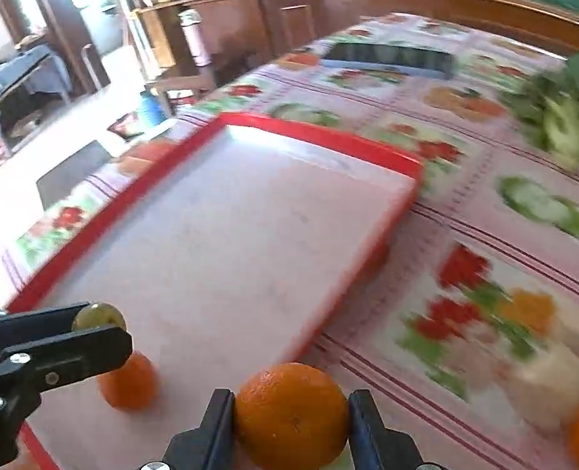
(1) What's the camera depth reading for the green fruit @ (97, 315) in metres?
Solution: 0.143 m
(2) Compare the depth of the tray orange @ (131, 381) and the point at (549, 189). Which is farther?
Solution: the point at (549, 189)
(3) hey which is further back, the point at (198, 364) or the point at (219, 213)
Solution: the point at (219, 213)
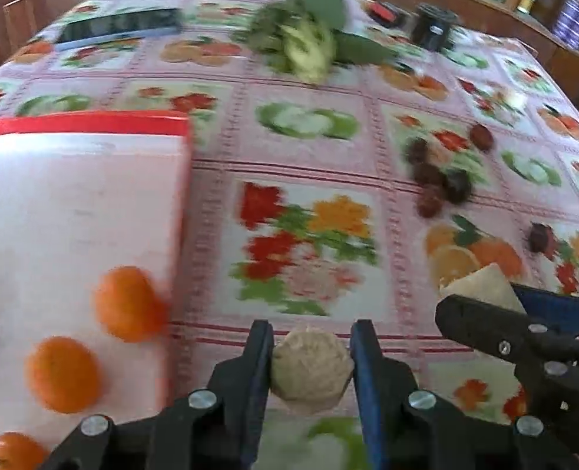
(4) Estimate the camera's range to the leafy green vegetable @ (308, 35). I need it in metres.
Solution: 0.323 m
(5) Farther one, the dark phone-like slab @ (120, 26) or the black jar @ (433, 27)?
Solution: the black jar
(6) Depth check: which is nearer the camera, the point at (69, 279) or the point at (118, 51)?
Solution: the point at (69, 279)
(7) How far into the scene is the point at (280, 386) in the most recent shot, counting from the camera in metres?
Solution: 0.100 m
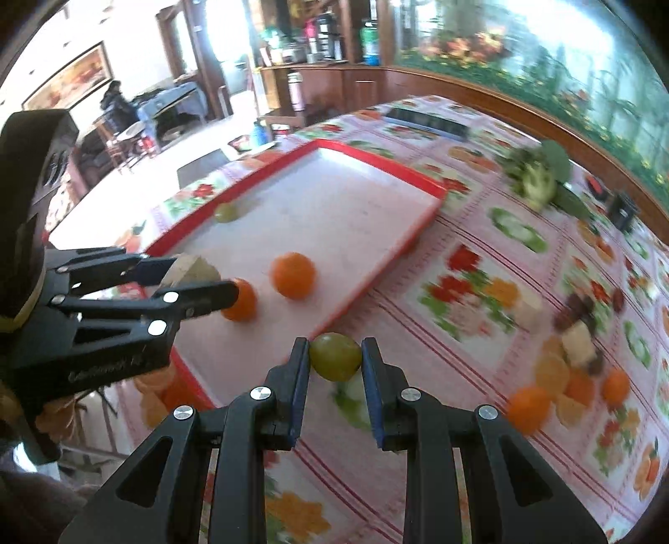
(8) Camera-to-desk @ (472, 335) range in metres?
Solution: 0.180 m
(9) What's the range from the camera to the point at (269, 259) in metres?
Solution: 0.237 m
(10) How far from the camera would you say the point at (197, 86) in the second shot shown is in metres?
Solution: 0.307 m
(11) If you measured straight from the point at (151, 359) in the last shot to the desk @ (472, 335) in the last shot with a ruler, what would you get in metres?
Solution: 0.208 m
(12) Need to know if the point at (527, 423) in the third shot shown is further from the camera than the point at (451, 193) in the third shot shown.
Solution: no
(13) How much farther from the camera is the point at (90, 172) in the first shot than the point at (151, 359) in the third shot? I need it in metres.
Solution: 0.909 m
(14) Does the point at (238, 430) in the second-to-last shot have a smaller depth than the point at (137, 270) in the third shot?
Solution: yes
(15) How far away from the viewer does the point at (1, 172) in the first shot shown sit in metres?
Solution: 2.559 m
